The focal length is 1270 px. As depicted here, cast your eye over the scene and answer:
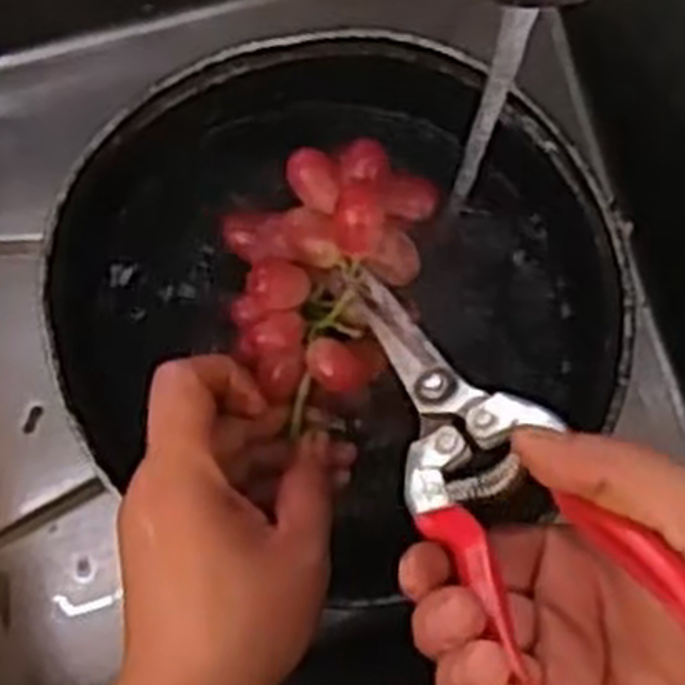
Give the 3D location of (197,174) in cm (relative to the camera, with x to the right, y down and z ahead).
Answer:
(-6.6, -7.7, 57.1)

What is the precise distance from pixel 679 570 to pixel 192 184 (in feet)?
1.071

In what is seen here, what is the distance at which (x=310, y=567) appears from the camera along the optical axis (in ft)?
1.348

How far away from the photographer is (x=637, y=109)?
24.53 inches

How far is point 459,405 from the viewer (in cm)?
37.3

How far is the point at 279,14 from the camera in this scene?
2.153ft

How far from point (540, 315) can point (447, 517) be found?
0.238m

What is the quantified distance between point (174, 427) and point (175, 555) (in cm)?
4.0

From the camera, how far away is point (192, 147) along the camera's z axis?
56.8 centimetres

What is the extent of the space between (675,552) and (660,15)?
331 mm

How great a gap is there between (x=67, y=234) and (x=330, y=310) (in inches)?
5.12

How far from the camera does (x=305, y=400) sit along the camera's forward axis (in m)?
0.451

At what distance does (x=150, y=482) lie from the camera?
40.8 centimetres

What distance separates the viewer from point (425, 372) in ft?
1.260

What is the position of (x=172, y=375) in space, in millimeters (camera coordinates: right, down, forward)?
(-55, 11, 411)

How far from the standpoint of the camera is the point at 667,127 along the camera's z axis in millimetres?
600

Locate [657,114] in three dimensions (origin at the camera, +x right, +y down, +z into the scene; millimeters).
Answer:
(151, -110, 606)
